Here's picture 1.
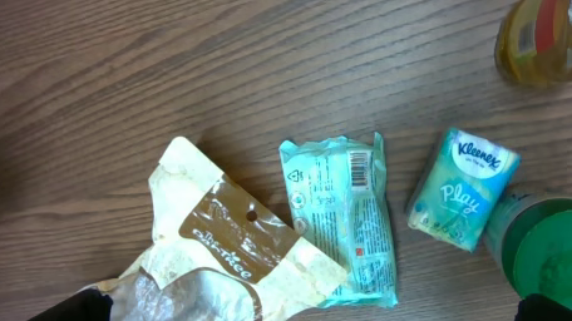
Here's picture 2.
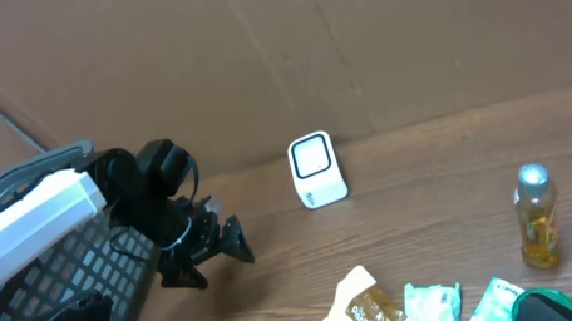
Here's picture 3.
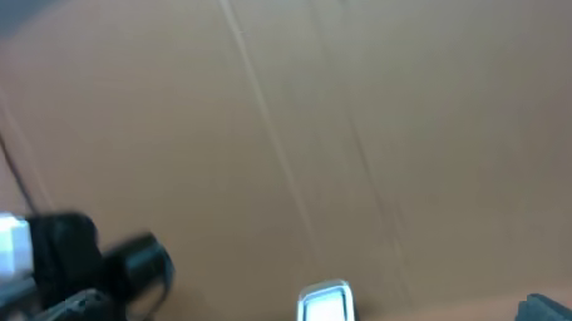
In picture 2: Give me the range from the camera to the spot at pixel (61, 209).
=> 460 millimetres
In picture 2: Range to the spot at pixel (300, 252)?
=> 732 millimetres
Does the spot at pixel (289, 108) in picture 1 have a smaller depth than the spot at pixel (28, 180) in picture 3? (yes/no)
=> Yes
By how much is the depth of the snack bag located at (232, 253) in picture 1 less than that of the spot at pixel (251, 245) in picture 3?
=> 491 millimetres
